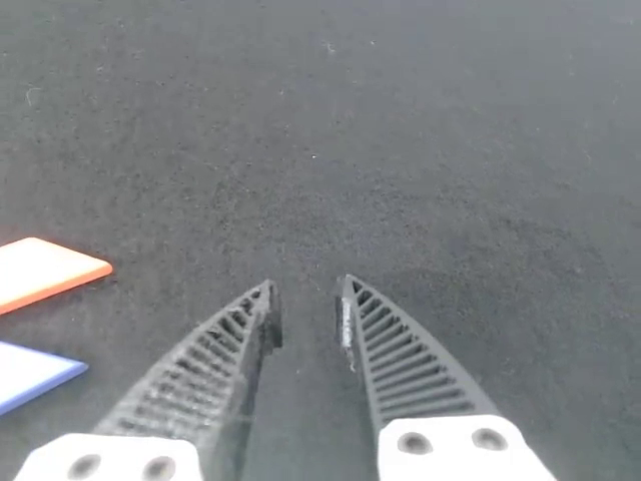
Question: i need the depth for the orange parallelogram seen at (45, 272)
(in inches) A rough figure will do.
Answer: 7 in from the camera.

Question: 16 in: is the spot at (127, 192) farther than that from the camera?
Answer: no

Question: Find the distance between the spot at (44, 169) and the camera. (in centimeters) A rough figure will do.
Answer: I'd estimate 21 cm.

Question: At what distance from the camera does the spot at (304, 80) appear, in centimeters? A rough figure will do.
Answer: I'd say 25 cm.

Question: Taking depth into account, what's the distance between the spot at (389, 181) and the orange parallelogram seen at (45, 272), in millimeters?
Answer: Close to 154 mm.

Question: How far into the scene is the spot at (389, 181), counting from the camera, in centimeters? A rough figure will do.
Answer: About 22 cm from the camera.

